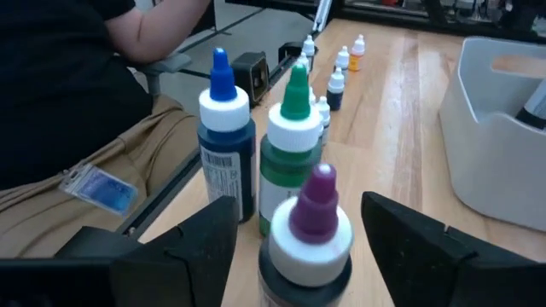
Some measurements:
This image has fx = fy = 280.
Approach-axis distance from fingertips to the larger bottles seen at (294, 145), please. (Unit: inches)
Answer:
Roughly 1.4 in ahead of the tips.
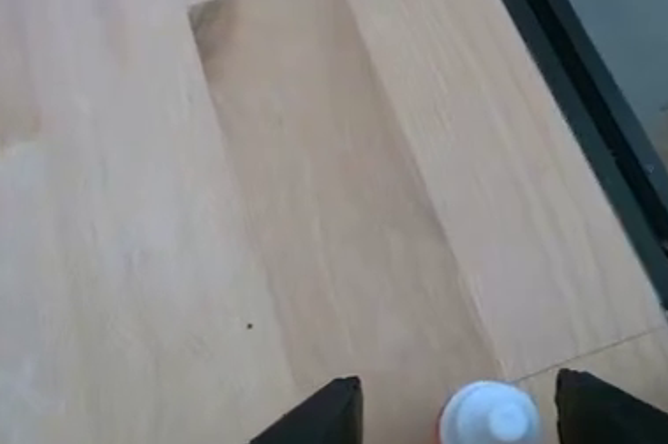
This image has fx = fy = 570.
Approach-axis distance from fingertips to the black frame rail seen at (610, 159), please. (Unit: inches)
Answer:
Roughly 2.3 in ahead of the tips.
